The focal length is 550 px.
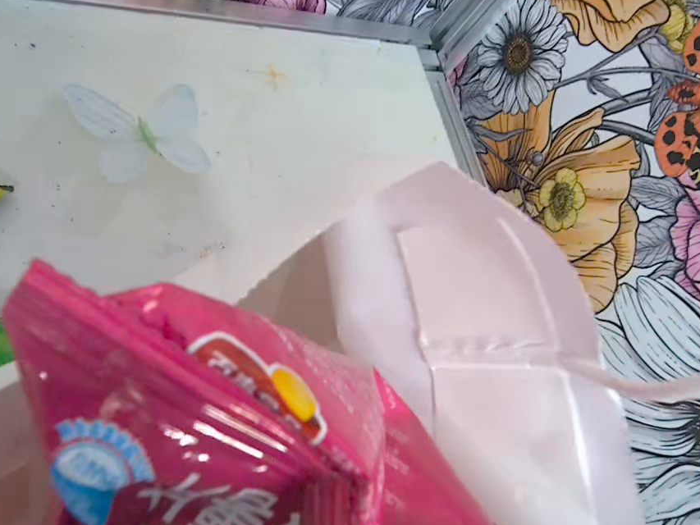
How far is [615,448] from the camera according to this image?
0.14m

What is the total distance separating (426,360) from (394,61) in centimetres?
53.2

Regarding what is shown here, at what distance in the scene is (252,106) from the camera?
0.51 meters

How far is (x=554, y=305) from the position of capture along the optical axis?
150mm

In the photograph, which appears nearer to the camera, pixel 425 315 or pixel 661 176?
pixel 425 315

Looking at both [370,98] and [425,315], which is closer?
[425,315]

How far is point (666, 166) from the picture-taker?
1.763 ft

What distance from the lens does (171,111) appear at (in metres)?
0.47

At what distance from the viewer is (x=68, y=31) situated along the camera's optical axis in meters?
0.45

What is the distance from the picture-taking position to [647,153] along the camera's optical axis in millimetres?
553

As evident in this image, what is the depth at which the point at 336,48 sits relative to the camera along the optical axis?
23.51 inches

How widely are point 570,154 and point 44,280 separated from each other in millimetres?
621

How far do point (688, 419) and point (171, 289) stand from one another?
1.946 ft

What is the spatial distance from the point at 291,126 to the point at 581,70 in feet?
1.03

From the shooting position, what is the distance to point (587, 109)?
0.60 m

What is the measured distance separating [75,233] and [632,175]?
51.2 centimetres

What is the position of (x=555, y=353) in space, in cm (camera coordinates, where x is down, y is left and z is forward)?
(2.4, -5.6, 15.0)

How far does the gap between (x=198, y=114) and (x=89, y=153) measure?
100 mm

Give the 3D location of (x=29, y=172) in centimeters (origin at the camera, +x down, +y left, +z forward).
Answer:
(-5.9, 22.8, 39.2)

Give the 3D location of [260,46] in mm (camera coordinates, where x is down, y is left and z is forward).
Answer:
(-193, 87, 545)
